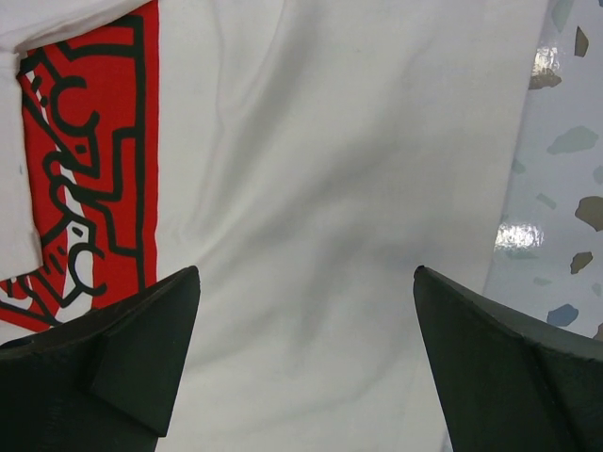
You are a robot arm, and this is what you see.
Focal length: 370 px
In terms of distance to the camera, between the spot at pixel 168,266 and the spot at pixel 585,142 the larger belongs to the spot at pixel 168,266.
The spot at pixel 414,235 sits twenty-one centimetres from the camera.
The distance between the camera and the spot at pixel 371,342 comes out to twenty-three centimetres.
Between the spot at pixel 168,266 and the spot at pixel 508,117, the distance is twenty-three centimetres.
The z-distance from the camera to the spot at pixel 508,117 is eighteen centimetres.
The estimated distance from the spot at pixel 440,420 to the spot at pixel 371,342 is seven centimetres.
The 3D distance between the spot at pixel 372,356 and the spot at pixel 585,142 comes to sixteen centimetres.
